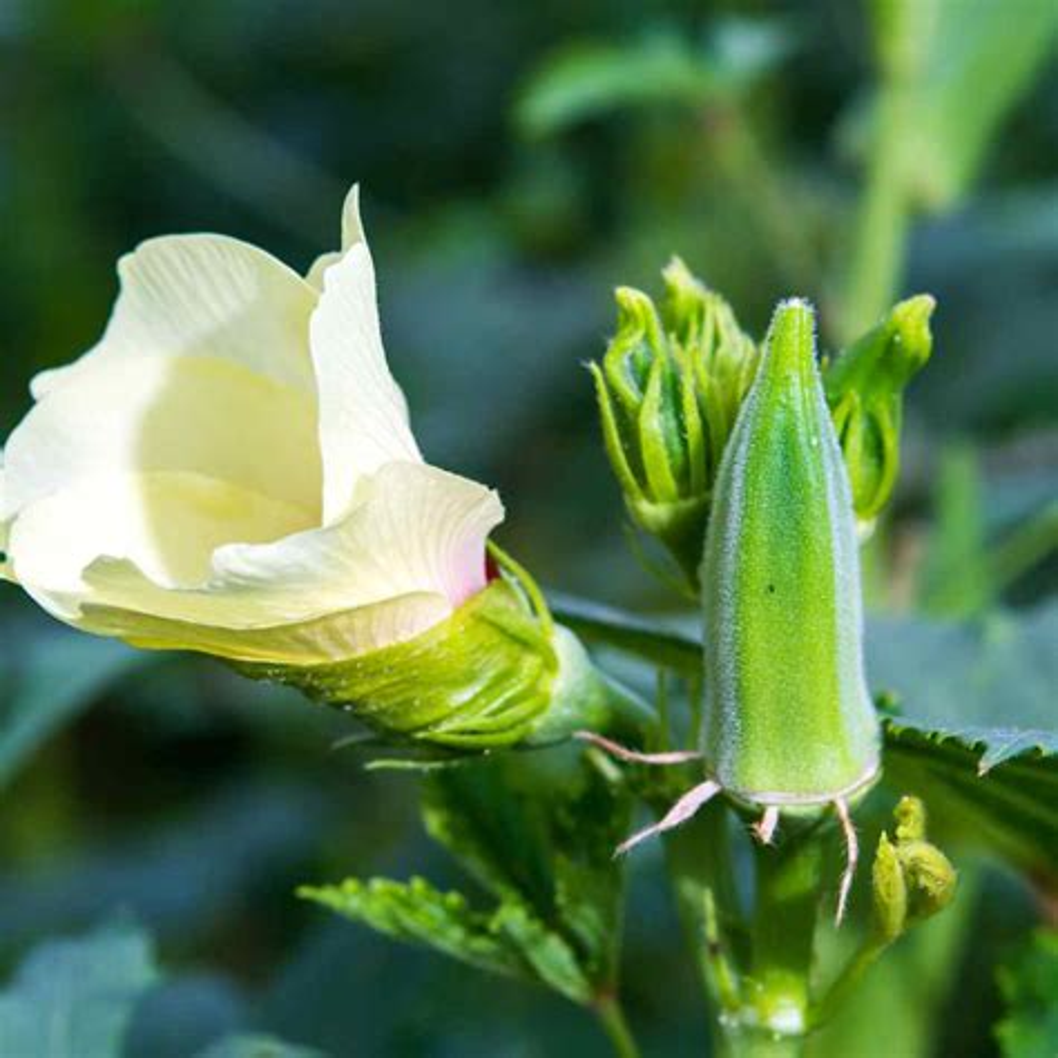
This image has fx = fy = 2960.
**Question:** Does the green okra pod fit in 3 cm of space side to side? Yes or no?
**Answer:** Yes.

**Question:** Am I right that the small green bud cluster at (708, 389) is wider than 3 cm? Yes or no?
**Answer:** Yes.

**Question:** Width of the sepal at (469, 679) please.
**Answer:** Approx. 1.8 cm.

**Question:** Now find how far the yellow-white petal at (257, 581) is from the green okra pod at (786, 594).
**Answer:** Approx. 6.2 cm.

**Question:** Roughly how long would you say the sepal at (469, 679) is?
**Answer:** Approx. 4.7 cm.

